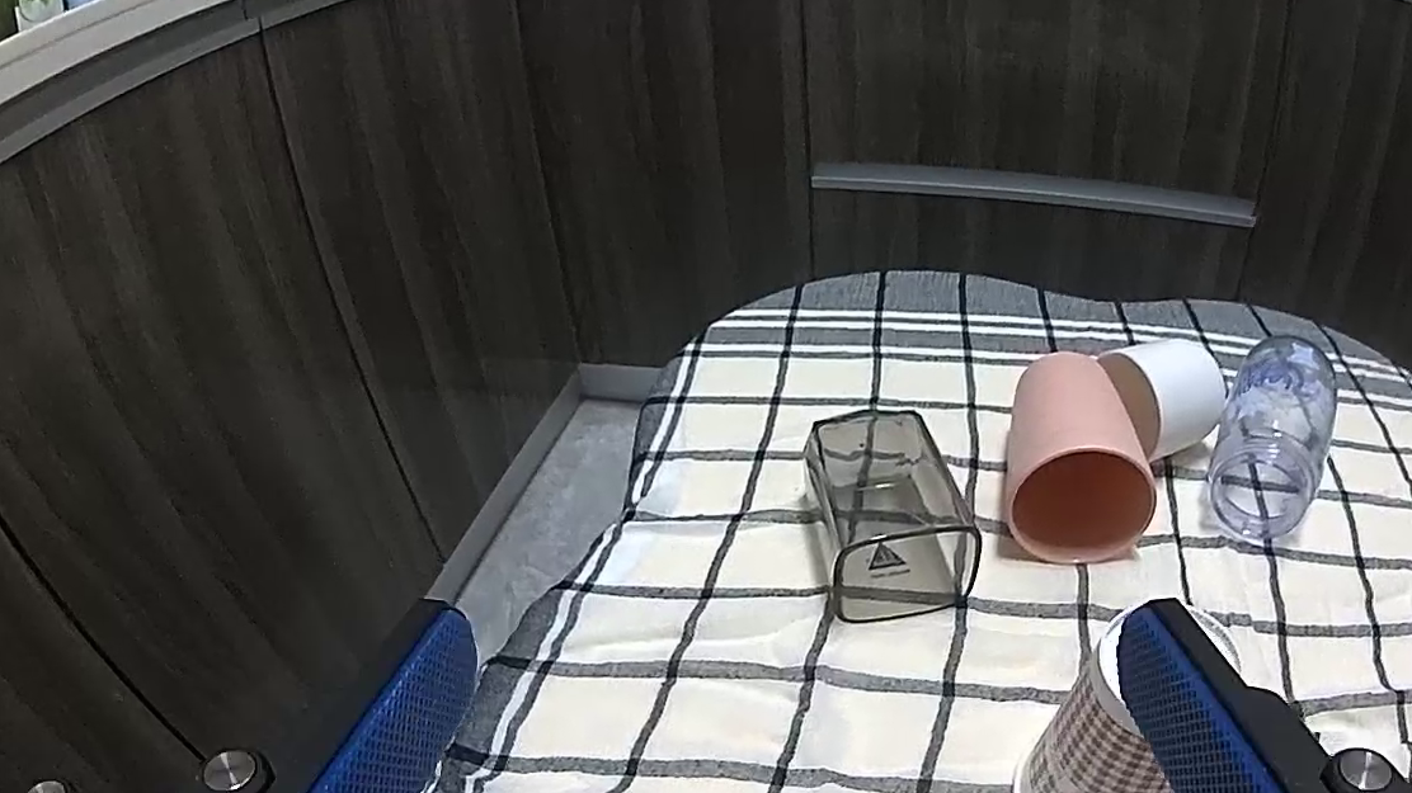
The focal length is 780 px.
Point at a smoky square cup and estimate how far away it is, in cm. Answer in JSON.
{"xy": [890, 515], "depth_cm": 34.0}
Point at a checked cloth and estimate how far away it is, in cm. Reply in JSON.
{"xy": [753, 742], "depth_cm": 30.1}
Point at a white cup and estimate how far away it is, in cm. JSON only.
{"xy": [1172, 388], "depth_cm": 39.6}
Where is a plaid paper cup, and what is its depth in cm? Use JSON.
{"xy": [1090, 773], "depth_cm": 22.7}
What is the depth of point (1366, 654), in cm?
30.3
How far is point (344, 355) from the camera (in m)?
0.696
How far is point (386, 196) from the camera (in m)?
0.731
